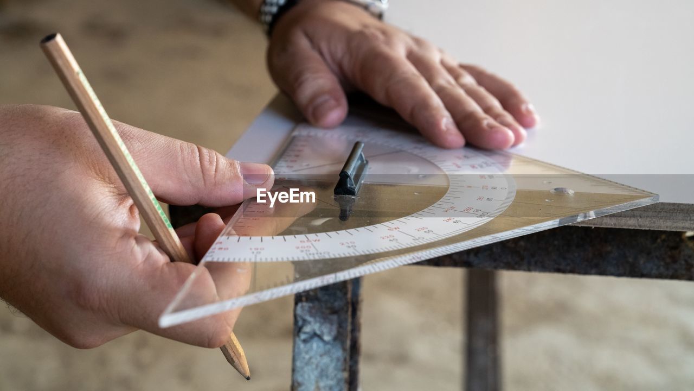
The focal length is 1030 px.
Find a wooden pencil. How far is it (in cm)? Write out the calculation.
Pixel: (127, 167)
Opposite edges: (46, 36), (249, 378)
Apparent size = √((249 − 46)² + (378 − 36)²) = 398 px
Physical size ≈ 16.5 cm
Distance = focal length × physical size / apparent size = 1030 × 16.5 / 398 = 42.7 cm
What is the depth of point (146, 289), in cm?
44.4
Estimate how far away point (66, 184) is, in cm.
46.6
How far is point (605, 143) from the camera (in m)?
0.636
